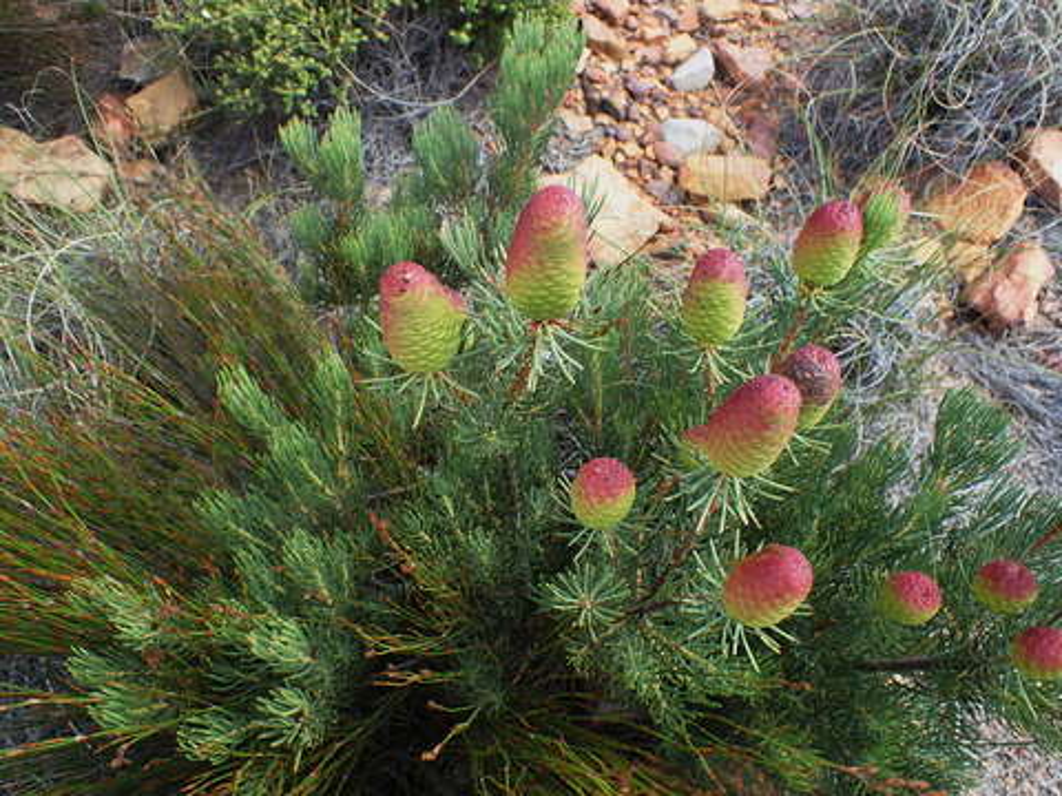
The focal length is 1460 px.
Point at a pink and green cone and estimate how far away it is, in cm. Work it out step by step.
Location: (547, 255)
Endpoints: (538, 319), (558, 186)
Size in pixels = sqrt((558 - 538)^2 + (319 - 186)^2) = 134 px
Real size ≈ 4.3 cm
Distance = focal length * real size / size in pixels = 1460 * 4.3 / 134 = 46.9 cm
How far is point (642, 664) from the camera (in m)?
0.578
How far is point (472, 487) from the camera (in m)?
0.652
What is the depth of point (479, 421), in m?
0.555
